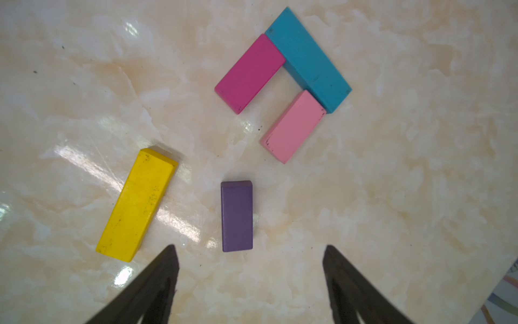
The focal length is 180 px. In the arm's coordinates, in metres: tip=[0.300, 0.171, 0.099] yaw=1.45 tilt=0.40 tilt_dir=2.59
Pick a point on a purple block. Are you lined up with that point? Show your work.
Purple block: pixel (236, 190)
Going straight down, the gripper lands at: (241, 206)
Gap right in the image ≈ -0.005 m
Gap up in the image ≈ 0.015 m
Image right, in the arm's axes = (cos(yaw), sin(yaw)) = (cos(1.45), sin(1.45)) = (0.121, 0.993)
Image up, in the arm's axes = (-sin(yaw), cos(yaw)) = (-0.993, 0.121)
Move = gap right · image right + gap up · image up = -0.005 · (0.121, 0.993) + 0.015 · (-0.993, 0.121) = (-0.015, -0.003) m
New position = tip + move = (0.300, 0.171) + (-0.015, -0.003) = (0.285, 0.168) m
Length of the move = √((-0.015)² + (-0.003)²) = 0.015 m
Lined up (within 0.02 m)? 0.015 < 0.02, so yes
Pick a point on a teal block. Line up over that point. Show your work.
Teal block: pixel (308, 64)
Going straight down, the gripper lands at: (241, 206)
Gap right in the image ≈ 0.061 m
Gap up in the image ≈ 0.120 m
Image right, in the arm's axes = (cos(yaw), sin(yaw)) = (cos(1.45), sin(1.45)) = (0.121, 0.993)
Image up, in the arm's axes = (-sin(yaw), cos(yaw)) = (-0.993, 0.121)
Move = gap right · image right + gap up · image up = 0.061 · (0.121, 0.993) + 0.120 · (-0.993, 0.121) = (-0.112, 0.075) m
New position = tip + move = (0.300, 0.171) + (-0.112, 0.075) = (0.188, 0.246) m
Length of the move = √((-0.112)² + 0.075²) = 0.135 m
Lined up before the move (within 0.02 m)? 0.135 ≥ 0.02, so no
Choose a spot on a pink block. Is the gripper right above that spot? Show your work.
Pink block: pixel (261, 61)
Going straight down, the gripper lands at: (241, 206)
Gap right in the image ≈ 0.018 m
Gap up in the image ≈ 0.120 m
Image right, in the arm's axes = (cos(yaw), sin(yaw)) = (cos(1.45), sin(1.45)) = (0.121, 0.993)
Image up, in the arm's axes = (-sin(yaw), cos(yaw)) = (-0.993, 0.121)
Move = gap right · image right + gap up · image up = 0.018 · (0.121, 0.993) + 0.120 · (-0.993, 0.121) = (-0.117, 0.032) m
New position = tip + move = (0.300, 0.171) + (-0.117, 0.032) = (0.183, 0.203) m
Length of the move = √((-0.117)² + 0.032²) = 0.121 m
Lined up (within 0.02 m)? 0.121 ≥ 0.02, so no
